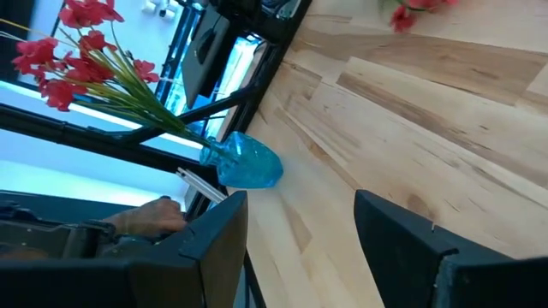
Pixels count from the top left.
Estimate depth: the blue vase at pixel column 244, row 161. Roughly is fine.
~420 millimetres.
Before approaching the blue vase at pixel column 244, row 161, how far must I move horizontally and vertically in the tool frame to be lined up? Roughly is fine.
Left 63 millimetres, down 101 millimetres.
